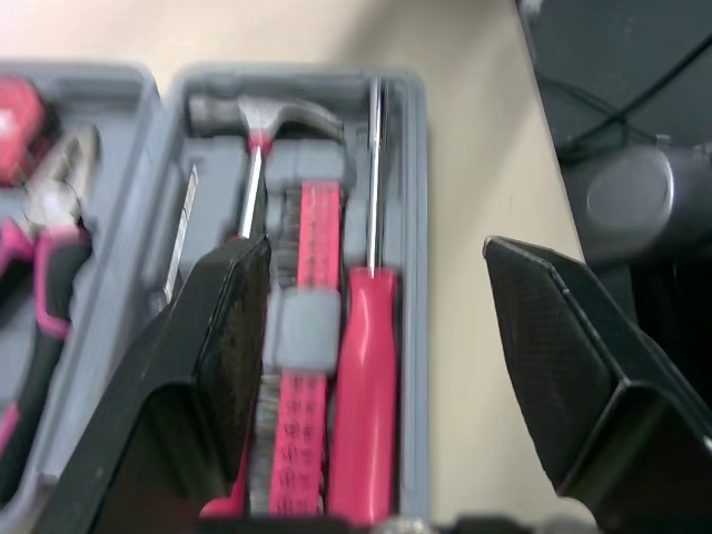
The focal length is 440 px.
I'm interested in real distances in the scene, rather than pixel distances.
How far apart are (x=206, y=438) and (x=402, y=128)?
0.586 feet

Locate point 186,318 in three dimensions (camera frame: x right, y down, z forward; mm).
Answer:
(-25, 7, 63)

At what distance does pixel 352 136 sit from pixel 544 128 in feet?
0.319

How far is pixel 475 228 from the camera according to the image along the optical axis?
19.2 cm

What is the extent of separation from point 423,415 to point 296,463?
0.046 m

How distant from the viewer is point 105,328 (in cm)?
16.7

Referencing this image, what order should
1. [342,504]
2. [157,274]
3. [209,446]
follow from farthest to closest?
[157,274] → [342,504] → [209,446]

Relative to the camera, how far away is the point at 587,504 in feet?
0.215

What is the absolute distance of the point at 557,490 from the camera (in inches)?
2.66

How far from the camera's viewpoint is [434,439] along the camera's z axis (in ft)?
0.509

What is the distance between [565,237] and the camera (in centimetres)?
19.1

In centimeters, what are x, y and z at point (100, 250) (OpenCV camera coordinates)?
(-10.8, -0.7, 18.2)

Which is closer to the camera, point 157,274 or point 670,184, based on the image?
point 157,274

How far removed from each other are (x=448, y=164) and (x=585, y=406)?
16.4cm

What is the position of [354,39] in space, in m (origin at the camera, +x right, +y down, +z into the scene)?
(-0.002, -0.135, 0.259)

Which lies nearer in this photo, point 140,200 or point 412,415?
point 412,415

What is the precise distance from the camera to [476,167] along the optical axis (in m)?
0.208

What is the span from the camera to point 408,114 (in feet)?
0.686

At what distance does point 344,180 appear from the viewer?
7.75 inches

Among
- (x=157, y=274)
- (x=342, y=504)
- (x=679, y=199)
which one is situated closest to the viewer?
(x=342, y=504)
